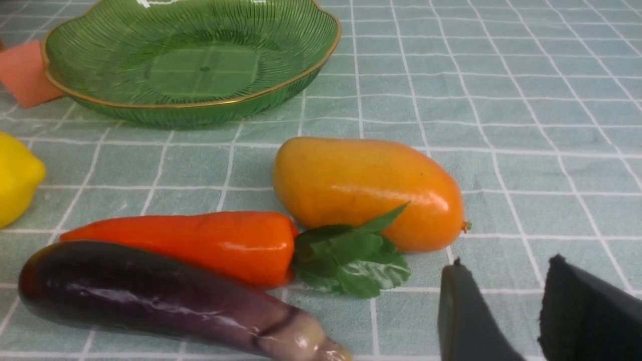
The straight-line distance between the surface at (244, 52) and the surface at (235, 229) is 268 mm.
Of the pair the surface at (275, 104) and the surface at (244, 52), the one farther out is the surface at (244, 52).
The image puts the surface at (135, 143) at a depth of 346 mm.
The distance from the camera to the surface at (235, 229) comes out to 240 mm.
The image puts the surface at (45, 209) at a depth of 295 mm.
